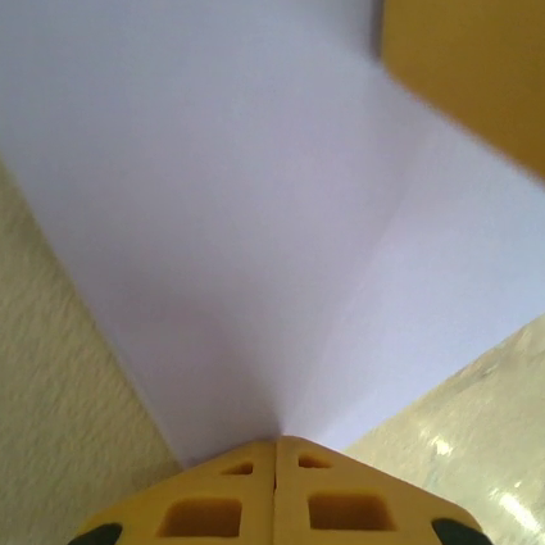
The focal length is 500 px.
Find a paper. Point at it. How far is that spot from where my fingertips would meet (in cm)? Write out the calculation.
Where the fingertips would meet: at (272, 461), depth ≈ 9.4 cm
Paper: at (291, 249), depth ≈ 7.5 cm
Forward = object depth - fingertip depth = 7.5 - 9.4 = -1.9 cm
Right of the fingertips ≈ 0.3 cm
Down from the fingertips ≈ -3.9 cm
Straight-line distance = √(forward² + right² + down²) = √((-1.9)² + 0.3² + (-3.9)²) = 4.3 cm
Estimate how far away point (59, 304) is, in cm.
6.1
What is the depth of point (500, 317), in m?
0.113
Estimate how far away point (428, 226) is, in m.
0.088
